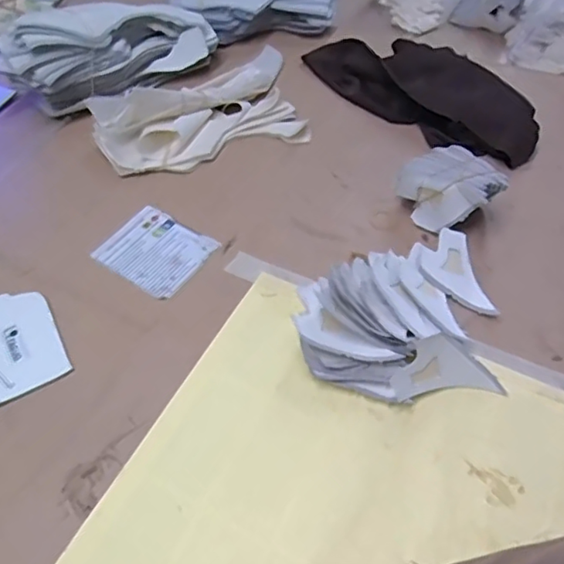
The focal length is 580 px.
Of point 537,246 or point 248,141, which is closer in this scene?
point 537,246

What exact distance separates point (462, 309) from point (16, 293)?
0.351 m

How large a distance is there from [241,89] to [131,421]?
35.5 centimetres

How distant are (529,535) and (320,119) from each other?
41.4 centimetres

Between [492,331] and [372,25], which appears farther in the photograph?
[372,25]

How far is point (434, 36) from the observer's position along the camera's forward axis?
0.739m

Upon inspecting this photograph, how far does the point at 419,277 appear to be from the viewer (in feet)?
1.471

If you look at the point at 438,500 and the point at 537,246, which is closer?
the point at 438,500

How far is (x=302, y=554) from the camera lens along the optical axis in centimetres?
34.8

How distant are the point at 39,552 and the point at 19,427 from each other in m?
0.087

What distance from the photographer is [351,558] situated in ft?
1.137

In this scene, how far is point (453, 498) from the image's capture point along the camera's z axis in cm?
36.6

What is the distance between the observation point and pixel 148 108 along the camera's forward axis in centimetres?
55.8

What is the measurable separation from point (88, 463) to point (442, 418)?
239mm

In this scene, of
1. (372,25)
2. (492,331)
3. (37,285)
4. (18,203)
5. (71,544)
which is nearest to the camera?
(71,544)

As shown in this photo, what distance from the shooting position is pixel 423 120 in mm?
569

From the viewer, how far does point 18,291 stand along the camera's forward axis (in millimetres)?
474

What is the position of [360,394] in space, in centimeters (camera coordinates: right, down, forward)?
(5.5, 7.8, 40.6)

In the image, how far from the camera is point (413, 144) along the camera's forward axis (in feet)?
1.845

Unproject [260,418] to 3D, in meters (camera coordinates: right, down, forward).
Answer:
(-0.014, 0.093, 0.400)

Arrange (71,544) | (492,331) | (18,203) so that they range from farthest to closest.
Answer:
(18,203), (492,331), (71,544)

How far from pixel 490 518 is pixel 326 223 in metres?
0.264

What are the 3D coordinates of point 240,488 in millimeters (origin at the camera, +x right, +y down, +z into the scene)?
(-26, 132, 375)
